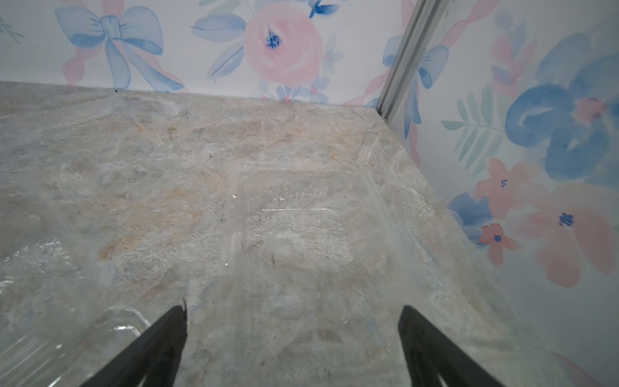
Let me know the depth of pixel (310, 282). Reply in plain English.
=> I'd estimate 8.0 in.
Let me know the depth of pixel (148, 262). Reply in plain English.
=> I'd estimate 7.2 in.
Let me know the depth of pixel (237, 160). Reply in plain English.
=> I'd estimate 11.5 in.
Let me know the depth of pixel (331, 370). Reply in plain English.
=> I'd estimate 6.5 in.
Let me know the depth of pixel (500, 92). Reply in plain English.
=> I'd estimate 11.3 in.
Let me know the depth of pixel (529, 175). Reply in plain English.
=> I'd estimate 10.1 in.
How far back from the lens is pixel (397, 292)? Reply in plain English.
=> Depth: 8.4 in.
